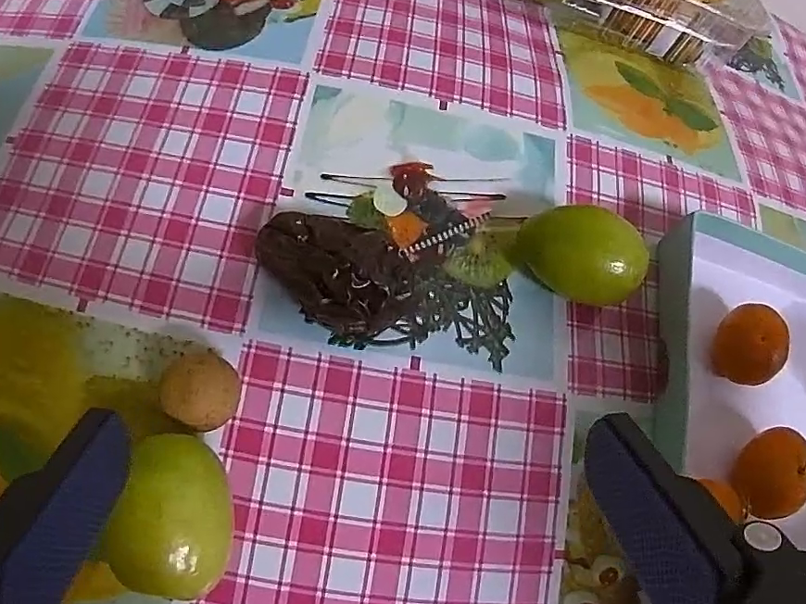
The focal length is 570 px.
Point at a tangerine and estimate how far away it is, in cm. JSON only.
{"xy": [751, 339], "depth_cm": 19.1}
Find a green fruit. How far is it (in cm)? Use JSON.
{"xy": [582, 251], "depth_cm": 19.6}
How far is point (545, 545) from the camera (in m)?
0.174
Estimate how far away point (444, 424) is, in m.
0.190
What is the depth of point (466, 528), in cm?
17.4
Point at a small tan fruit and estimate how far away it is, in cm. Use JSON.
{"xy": [201, 384], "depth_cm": 16.3}
